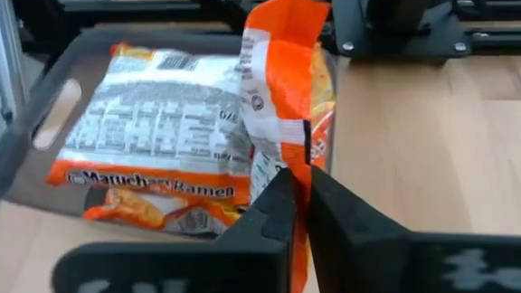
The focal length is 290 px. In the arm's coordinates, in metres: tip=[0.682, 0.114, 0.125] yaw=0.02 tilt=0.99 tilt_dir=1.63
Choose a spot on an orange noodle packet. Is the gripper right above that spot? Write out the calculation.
Orange noodle packet: pixel (281, 80)
Going straight down, the gripper lands at: (295, 186)
Gap right in the image ≈ -0.004 m
Gap up in the image ≈ 0.023 m
Image right, in the arm's axes = (cos(yaw), sin(yaw)) = (cos(0.02), sin(0.02)) = (1.000, 0.020)
Image up, in the arm's axes = (-sin(yaw), cos(yaw)) = (-0.020, 1.000)
Move = gap right × image right + gap up × image up = -0.004 × (1.000, 0.020) + 0.023 × (-0.020, 1.000) = (-0.004, 0.023) m
New position = tip + move = (0.682, 0.114) + (-0.004, 0.023) = (0.678, 0.137) m
Distance to move = √((-0.004)² + 0.023²) = 0.023 m
Lined up (within 0.02 m)? 0.023 ≥ 0.02, so no
